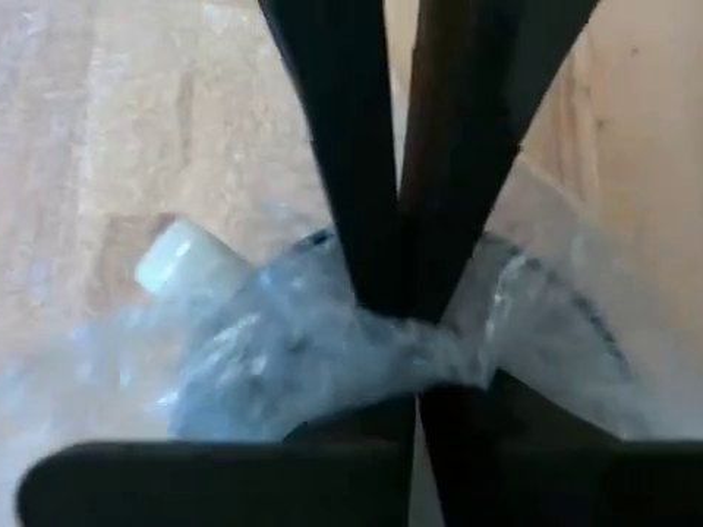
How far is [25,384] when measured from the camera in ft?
0.623

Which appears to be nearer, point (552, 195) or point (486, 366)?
point (486, 366)

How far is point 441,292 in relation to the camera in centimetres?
7.9

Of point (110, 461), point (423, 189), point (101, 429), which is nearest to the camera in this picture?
point (110, 461)

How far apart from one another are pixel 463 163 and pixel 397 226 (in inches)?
0.58

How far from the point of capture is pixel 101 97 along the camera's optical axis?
0.212 metres

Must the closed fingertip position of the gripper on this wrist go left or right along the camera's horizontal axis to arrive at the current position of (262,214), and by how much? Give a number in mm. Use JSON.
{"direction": "left", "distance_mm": 53}

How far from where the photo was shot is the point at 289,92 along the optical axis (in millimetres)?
213

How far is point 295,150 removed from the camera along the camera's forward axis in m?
0.208

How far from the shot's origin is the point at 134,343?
0.193 m

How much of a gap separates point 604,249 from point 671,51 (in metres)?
0.107

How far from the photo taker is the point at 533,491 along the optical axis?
0.048 meters

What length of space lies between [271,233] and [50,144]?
10.3 centimetres

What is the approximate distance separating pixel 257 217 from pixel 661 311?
17.6cm

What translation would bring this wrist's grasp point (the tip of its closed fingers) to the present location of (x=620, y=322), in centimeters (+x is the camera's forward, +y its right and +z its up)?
(8.6, 9.7, -0.6)

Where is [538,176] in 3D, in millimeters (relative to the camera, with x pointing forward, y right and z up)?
(207, 83, 39)

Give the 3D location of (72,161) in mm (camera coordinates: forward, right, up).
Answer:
(207, -118, 43)

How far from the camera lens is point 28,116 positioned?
0.690 ft

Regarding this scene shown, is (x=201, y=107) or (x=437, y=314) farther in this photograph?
(x=201, y=107)

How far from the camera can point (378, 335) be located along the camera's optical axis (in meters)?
0.085

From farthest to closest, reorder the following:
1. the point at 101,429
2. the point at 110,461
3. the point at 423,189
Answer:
the point at 101,429
the point at 423,189
the point at 110,461

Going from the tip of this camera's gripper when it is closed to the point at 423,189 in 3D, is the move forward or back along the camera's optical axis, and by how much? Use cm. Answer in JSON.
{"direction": "back", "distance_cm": 3.7}

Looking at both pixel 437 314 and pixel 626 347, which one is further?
pixel 626 347

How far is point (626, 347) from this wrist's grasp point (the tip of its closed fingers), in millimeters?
131

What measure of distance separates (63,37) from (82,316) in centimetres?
12.6

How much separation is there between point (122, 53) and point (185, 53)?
2.8 cm

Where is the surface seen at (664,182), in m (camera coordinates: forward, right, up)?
(0.206, 0.141, 0.037)
